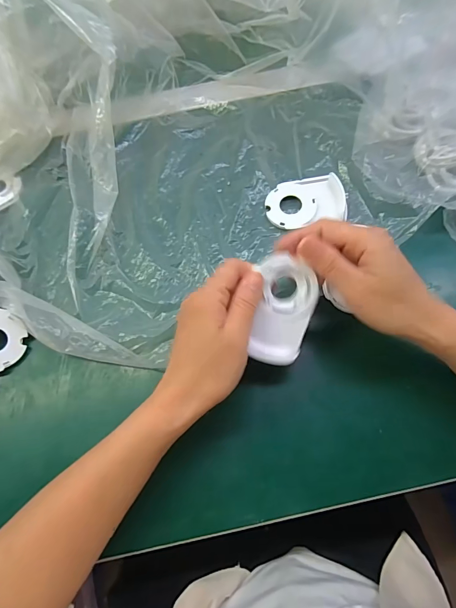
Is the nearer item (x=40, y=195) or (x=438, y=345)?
(x=438, y=345)

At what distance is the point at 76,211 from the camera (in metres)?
0.360

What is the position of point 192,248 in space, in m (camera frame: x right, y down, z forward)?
(-0.036, -0.057, 0.366)

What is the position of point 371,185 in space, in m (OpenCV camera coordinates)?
(0.151, -0.125, 0.375)

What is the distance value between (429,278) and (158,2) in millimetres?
438

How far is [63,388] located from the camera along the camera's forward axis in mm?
328

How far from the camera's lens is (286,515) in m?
0.281

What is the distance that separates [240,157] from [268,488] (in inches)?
13.22

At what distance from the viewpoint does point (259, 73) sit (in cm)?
44.6

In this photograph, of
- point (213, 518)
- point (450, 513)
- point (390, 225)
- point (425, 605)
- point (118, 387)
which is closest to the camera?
point (213, 518)

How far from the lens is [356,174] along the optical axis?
38.3 centimetres

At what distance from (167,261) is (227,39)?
302 mm

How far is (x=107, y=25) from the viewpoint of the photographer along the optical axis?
343 mm

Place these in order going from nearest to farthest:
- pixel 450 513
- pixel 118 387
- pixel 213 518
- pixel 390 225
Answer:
pixel 213 518, pixel 118 387, pixel 390 225, pixel 450 513

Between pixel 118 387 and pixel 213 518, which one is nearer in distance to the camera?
pixel 213 518

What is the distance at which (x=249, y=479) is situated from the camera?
29.2 cm

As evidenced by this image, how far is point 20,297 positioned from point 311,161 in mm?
333

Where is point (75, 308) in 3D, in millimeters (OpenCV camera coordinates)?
(-147, 4, 344)

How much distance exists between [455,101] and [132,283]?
405 mm

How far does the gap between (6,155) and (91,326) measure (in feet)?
0.698

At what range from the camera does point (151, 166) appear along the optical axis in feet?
1.338

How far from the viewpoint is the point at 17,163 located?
0.390 meters

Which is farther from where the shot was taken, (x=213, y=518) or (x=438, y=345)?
(x=213, y=518)
